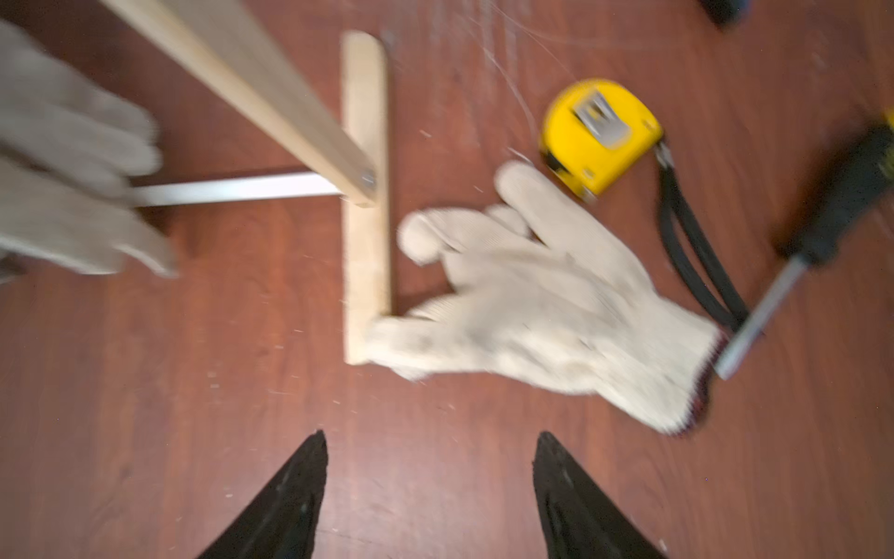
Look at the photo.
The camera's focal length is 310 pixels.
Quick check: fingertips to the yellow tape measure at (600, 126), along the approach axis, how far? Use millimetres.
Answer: 141 millimetres along the approach axis.
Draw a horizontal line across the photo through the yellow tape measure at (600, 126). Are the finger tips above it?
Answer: No.
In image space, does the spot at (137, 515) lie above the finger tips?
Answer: No.
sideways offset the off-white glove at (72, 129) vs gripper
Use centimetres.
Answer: Close to 23.0 centimetres to the left.
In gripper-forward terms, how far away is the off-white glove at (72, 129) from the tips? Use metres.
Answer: Roughly 0.151 metres.
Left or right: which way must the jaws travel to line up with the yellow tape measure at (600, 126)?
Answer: Right, that's it.
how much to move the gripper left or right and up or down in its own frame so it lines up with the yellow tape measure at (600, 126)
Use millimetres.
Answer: Move the gripper 99 millimetres to the right and 78 millimetres up.
